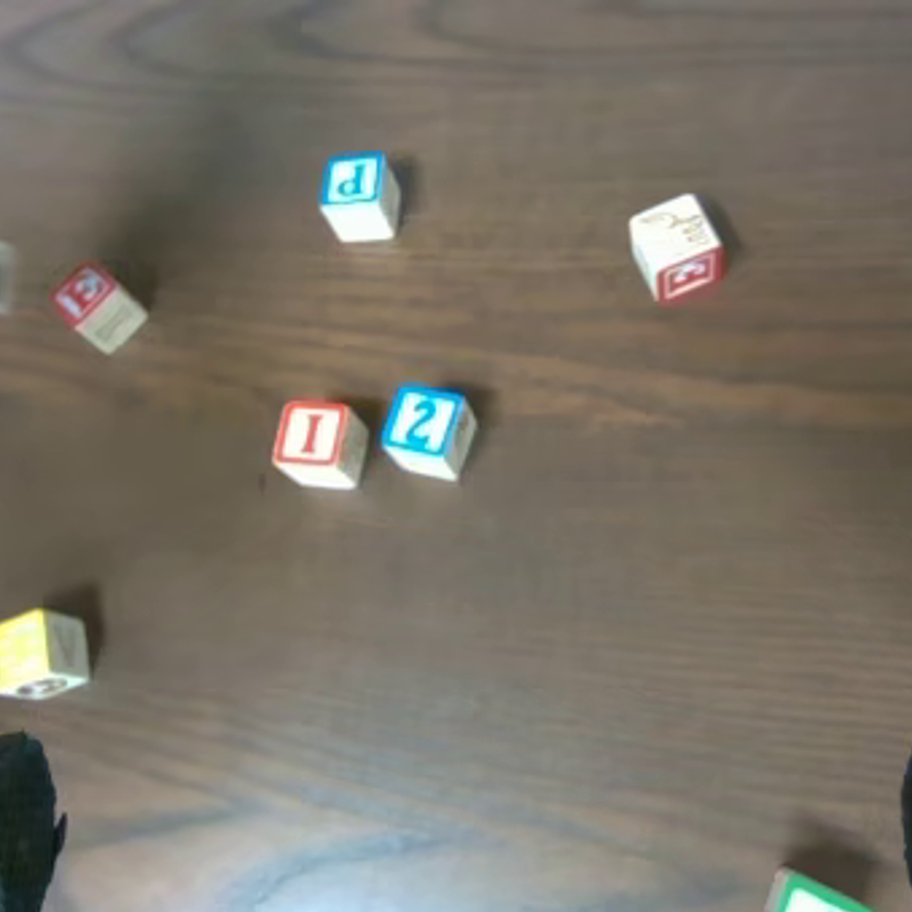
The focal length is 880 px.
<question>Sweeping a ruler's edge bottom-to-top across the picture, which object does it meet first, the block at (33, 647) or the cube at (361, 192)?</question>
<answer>the block</answer>
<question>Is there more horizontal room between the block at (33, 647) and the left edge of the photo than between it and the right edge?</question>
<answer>no</answer>
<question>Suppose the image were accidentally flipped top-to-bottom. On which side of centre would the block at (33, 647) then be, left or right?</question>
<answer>left</answer>
